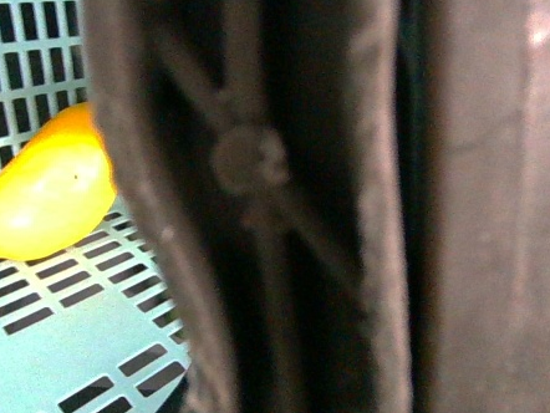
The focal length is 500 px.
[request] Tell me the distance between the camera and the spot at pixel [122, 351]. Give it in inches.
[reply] It's about 9.1 inches away.
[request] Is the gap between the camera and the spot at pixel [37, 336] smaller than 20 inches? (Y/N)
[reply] Y
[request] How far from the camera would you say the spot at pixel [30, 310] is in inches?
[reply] 9.8 inches.
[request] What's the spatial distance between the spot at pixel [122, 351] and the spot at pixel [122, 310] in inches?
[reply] Close to 1.1 inches.
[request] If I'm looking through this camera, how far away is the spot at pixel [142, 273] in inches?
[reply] 10.8 inches from the camera.
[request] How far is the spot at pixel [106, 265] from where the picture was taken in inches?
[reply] That's 10.9 inches.
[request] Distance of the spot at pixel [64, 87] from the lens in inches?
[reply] The spot at pixel [64, 87] sits about 11.1 inches away.
